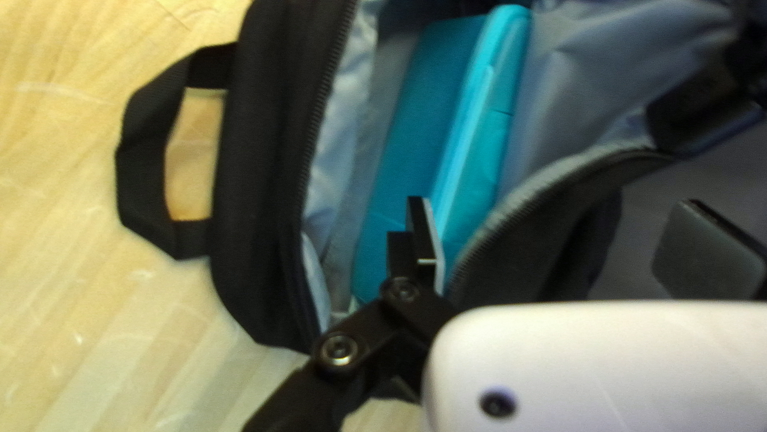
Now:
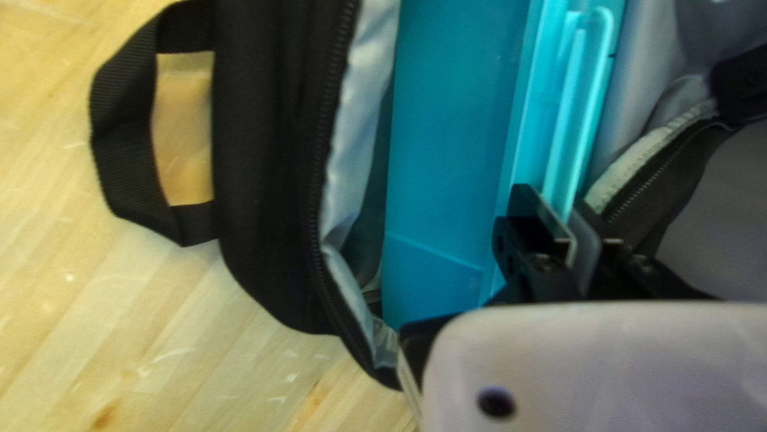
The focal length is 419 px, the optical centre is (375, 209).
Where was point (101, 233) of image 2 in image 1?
[112, 292]
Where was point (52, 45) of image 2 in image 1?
[81, 123]
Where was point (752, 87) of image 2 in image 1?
[665, 122]
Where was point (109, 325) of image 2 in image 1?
[113, 389]
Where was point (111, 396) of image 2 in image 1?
out of view
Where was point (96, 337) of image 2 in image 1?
[100, 402]
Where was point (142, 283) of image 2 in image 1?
[147, 342]
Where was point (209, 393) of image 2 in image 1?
out of view
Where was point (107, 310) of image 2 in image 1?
[112, 372]
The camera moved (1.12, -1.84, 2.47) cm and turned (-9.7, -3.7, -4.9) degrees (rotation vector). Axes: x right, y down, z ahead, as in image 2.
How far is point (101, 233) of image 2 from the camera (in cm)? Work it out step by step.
Same point in image 1: (112, 292)
Lens distortion: small
Without the rotation = (112, 292) rotated by (9.7, 3.7, 4.9) degrees = (149, 198)
Shift in x = 149 - 101 = 48 px
Pixels from centre = 149 - 375 = -226 px
Depth = (focal length · move right - pixels from centre · move ahead) / shift = (419 · 1.12 - (-226) · 2.47) / 48 = (469.28 - (-558.22)) / 48 = 1027.5 / 48 = 21.4 cm
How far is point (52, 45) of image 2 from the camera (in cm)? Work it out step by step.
Same point in image 1: (81, 123)
Lens distortion: small
Without the rotation = (81, 123) rotated by (9.7, 3.7, 4.9) degrees = (116, 27)
Shift in x = 116 - 52 = 64 px
Pixels from centre = 116 - 375 = -259 px
Depth = (focal length · move right - pixels from centre · move ahead) / shift = (419 · 1.12 - (-259) · 2.47) / 64 = (469.28 - (-639.73)) / 64 = 1109.01 / 64 = 17.3 cm
